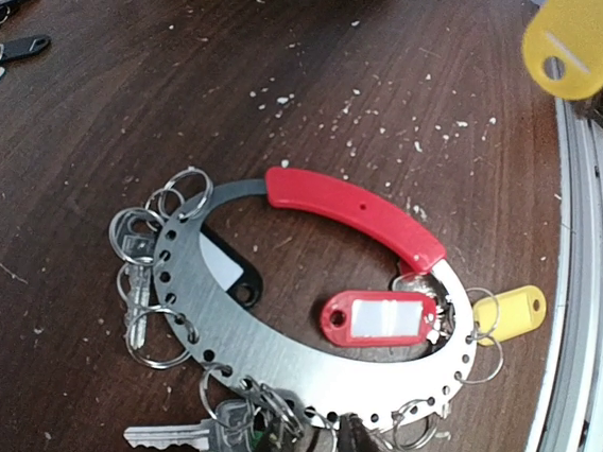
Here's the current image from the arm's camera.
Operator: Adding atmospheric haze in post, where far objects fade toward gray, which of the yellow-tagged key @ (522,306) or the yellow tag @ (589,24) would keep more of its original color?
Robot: the yellow tag
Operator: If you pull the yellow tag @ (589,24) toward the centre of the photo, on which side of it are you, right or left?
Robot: left
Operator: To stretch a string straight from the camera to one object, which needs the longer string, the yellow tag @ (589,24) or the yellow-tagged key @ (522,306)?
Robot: the yellow-tagged key
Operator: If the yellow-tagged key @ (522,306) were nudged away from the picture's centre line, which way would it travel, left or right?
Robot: right
